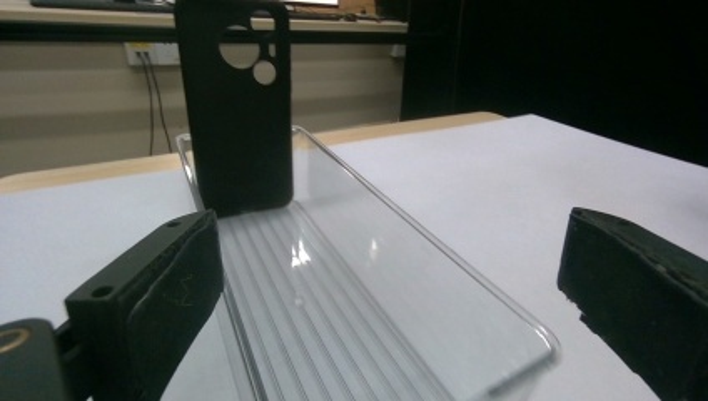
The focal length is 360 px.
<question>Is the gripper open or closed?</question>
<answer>The gripper is open.</answer>
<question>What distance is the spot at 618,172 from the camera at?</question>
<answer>About 0.466 meters from the camera.</answer>
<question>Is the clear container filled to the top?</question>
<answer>No, it's mostly empty.</answer>
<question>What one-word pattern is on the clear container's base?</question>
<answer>Striped</answer>
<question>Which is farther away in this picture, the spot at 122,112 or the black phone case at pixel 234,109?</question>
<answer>Probably the spot at 122,112.</answer>
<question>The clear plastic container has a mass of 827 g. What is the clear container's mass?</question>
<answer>827 g</answer>
